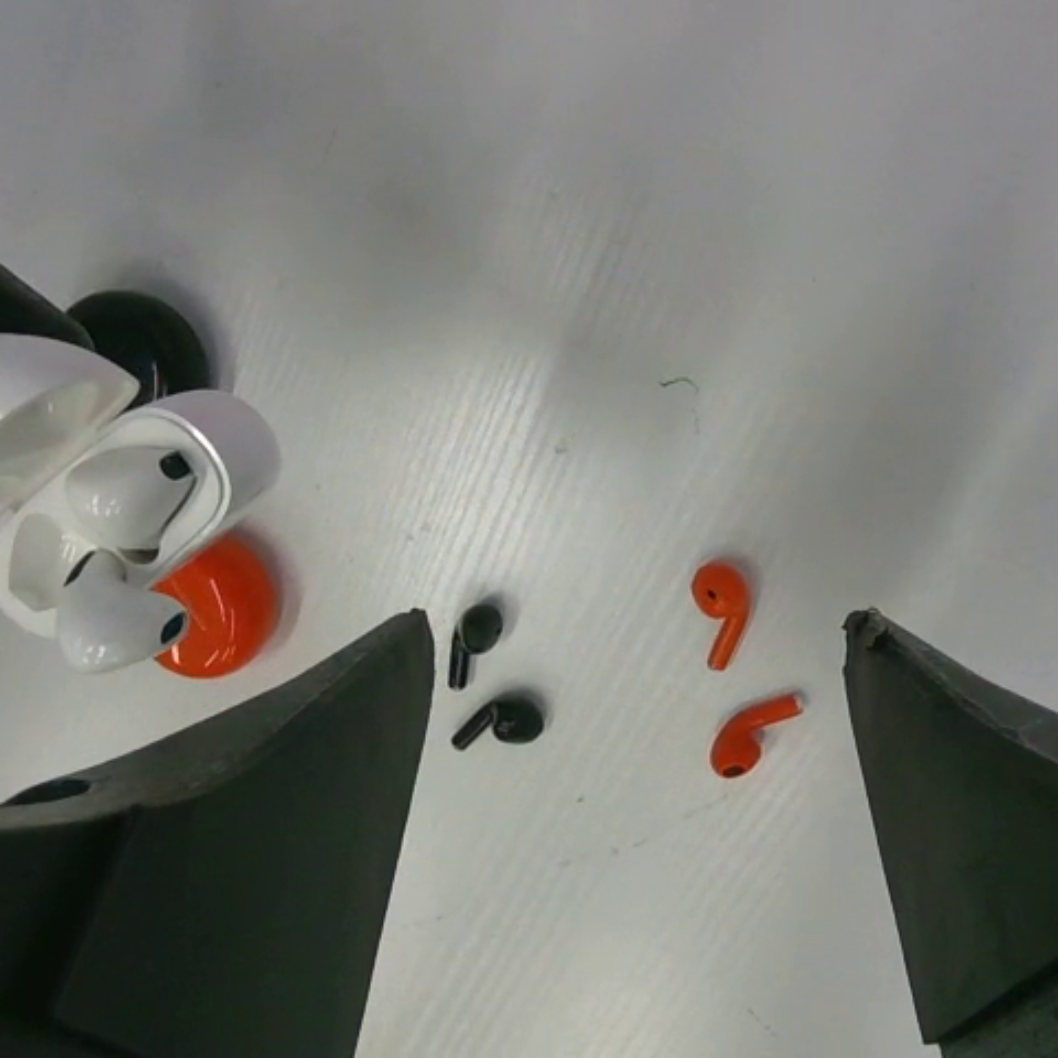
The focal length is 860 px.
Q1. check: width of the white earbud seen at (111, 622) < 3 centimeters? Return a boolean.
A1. true

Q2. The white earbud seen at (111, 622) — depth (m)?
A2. Estimated at 0.119 meters.

